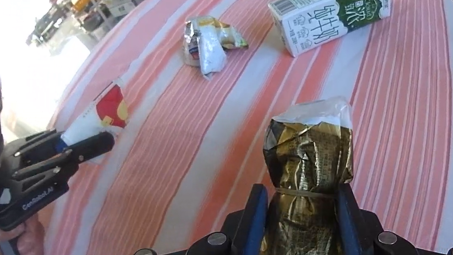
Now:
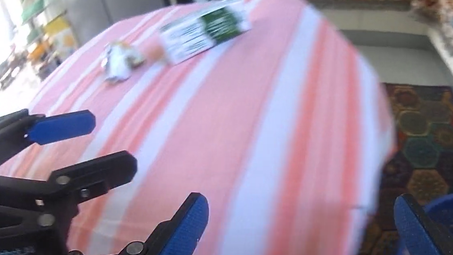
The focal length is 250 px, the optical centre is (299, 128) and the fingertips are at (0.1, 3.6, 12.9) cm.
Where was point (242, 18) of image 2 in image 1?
[386, 2]
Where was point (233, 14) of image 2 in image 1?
out of view
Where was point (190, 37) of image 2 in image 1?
[319, 22]
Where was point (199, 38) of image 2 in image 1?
[331, 24]
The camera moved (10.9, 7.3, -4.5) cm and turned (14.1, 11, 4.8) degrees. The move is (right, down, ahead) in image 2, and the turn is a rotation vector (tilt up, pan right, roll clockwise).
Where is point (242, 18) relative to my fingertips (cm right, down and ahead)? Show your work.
Match in image 1: (386, 2)
Lens distortion: too large to triangulate
Estimated depth: about 30.1 cm
Right of the camera: about -7.5 cm
Down from the camera: about -14.6 cm
Offset = (right, down, depth) - fingertips = (-7.5, -14.6, 30.1) - (0.1, 3.6, 12.9) = (-7.6, -18.2, 17.2) cm
Between the fingers? no
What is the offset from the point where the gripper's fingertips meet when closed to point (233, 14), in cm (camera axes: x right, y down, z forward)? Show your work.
Match in image 1: out of view, so can't triangulate
Estimated depth: about 29.1 cm
Right of the camera: about -8.5 cm
Down from the camera: about -14.8 cm
Offset = (right, down, depth) - fingertips = (-8.5, -14.8, 29.1) - (0.1, 3.6, 12.9) = (-8.6, -18.4, 16.2) cm
Between the fingers? no
